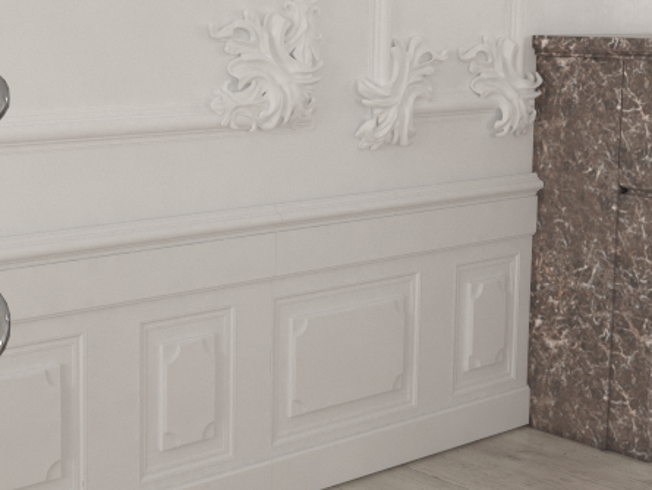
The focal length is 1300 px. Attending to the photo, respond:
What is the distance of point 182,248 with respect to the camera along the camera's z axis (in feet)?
10.3

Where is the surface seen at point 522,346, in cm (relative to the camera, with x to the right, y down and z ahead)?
(61, 32, 420)

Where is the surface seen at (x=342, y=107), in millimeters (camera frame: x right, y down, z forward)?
(42, -370, 3498)

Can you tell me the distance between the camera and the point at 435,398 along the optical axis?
393cm

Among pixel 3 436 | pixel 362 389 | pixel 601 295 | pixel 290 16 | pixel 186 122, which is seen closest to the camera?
pixel 3 436

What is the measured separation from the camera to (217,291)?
3265mm

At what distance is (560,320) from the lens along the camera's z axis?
4.12 m

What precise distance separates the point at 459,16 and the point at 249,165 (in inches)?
34.8

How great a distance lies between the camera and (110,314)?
9.97 ft

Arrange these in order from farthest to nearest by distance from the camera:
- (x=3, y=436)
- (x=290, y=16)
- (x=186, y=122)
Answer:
(x=290, y=16) → (x=186, y=122) → (x=3, y=436)

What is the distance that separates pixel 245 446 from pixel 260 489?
0.13m

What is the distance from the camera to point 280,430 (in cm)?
351

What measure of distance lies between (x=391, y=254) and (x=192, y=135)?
80 centimetres

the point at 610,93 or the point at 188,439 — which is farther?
the point at 610,93

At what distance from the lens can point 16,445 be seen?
2896mm

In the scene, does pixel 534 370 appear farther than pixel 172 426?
Yes

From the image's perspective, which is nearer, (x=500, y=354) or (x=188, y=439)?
(x=188, y=439)

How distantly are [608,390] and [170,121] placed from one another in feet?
5.64

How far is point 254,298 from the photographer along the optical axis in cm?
336

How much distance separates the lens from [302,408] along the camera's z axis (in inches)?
139

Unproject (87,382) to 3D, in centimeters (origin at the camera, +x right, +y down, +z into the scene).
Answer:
(-56, 32, 302)

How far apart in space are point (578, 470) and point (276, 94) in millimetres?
1470

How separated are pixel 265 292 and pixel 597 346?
1.18 meters
